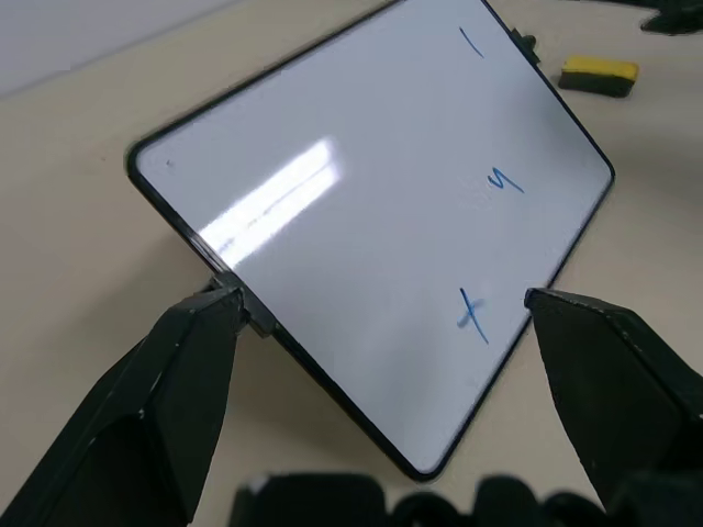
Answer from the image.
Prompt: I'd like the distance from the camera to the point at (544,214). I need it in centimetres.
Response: I'd estimate 23.4 centimetres.

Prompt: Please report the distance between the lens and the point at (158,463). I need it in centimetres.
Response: It's about 6.2 centimetres away.

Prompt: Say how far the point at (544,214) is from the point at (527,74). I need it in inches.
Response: They're about 3.6 inches apart.

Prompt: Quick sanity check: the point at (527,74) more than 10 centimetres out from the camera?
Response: yes

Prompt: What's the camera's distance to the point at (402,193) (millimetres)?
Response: The point at (402,193) sits about 198 millimetres away.

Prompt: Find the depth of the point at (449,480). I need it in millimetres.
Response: Close to 171 millimetres.

